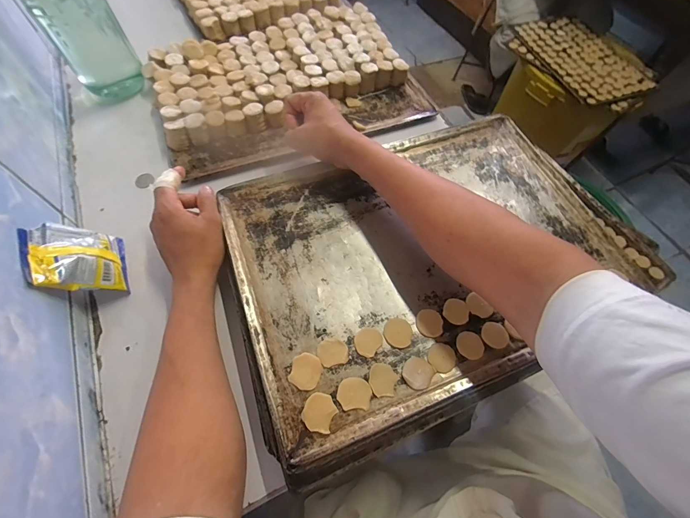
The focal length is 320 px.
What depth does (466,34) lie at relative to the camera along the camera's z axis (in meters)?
2.293

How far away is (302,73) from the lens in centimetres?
57.3

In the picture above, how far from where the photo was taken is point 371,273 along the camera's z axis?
1.272ft

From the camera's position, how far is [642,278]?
1.253 feet

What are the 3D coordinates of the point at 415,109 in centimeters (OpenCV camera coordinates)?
(12.7, -27.1, 58.6)

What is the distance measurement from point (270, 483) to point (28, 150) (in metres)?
0.502

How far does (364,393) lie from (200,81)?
1.873ft

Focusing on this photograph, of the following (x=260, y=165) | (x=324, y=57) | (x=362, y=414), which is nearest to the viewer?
(x=362, y=414)

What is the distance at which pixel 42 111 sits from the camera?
0.492 metres

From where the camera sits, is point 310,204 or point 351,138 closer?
point 351,138

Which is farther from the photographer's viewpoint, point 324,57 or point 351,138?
point 324,57

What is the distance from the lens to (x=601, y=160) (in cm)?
160.6

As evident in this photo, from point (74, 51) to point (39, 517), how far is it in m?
0.595

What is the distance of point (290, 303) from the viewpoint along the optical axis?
1.192 feet

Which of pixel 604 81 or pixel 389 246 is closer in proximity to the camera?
pixel 389 246

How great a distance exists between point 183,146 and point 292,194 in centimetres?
22.5

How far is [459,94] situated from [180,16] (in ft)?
5.601

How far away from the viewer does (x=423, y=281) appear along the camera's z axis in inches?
15.21

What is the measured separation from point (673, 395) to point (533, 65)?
1317mm

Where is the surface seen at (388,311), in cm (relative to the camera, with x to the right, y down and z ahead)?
(4.9, 5.9, 36.6)

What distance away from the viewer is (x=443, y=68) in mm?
2065

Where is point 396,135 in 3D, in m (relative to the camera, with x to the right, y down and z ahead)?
(0.090, -0.215, 0.565)

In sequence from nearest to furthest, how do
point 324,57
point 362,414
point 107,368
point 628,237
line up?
1. point 362,414
2. point 107,368
3. point 324,57
4. point 628,237
